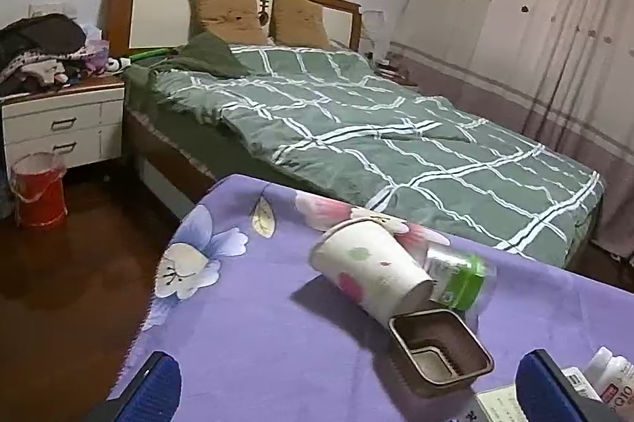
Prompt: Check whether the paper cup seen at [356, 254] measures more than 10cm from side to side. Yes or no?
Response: No.

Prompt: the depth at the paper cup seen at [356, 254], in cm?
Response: 32.9cm.

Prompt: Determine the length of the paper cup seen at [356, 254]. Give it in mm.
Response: 97mm.

